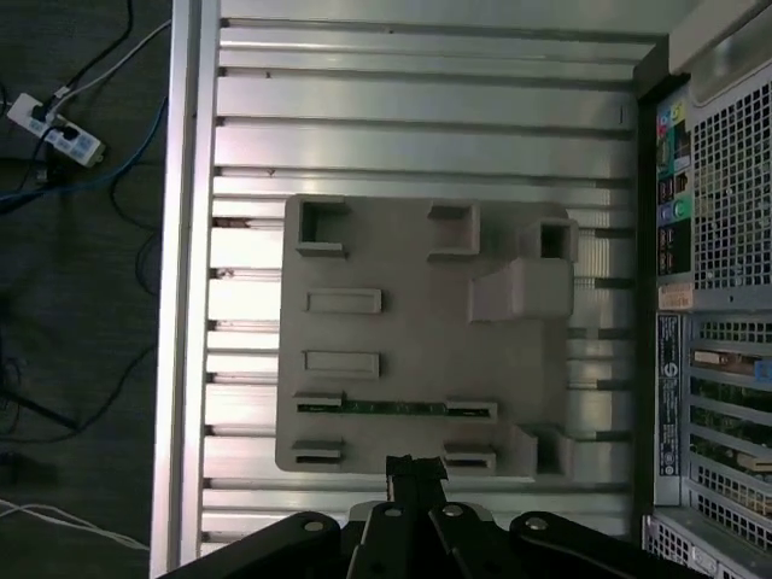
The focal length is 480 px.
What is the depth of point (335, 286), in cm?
35.9
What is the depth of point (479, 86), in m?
0.377
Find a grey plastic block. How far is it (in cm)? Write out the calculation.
Location: (528, 288)
Edges: (520, 258), (520, 317)
Size in pixels = 317 - 258 = 59 px
Real size: about 2.8 cm
Depth = focal length * real size / size in pixels = 480 * 2.8 / 59 = 22.8 cm
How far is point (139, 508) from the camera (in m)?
1.163
